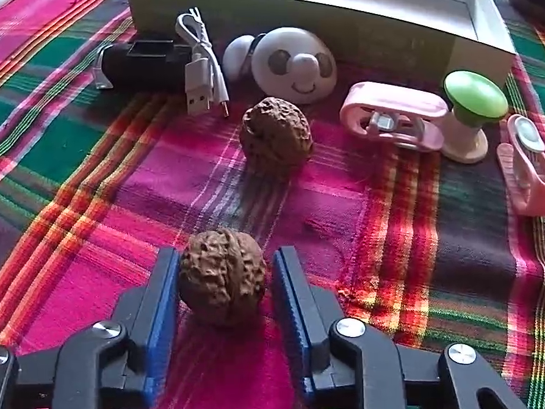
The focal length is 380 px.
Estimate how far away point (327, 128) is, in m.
0.172
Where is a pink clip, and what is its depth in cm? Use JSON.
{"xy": [394, 116], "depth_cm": 15.5}
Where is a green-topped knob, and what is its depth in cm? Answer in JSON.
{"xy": [473, 113], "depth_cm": 13.1}
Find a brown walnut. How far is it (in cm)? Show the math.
Pixel: (221, 284)
Edges: (179, 270), (265, 283)
Apparent size = √((265 − 179)² + (283 − 270)²) = 87 px
True size ≈ 2.6 cm
Depth = focal length × true size / apparent size = 380 × 2.6 / 87 = 11.4 cm
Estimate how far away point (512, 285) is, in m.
0.106
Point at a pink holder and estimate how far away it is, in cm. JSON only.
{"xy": [531, 168], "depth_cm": 11.9}
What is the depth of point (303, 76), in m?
0.174
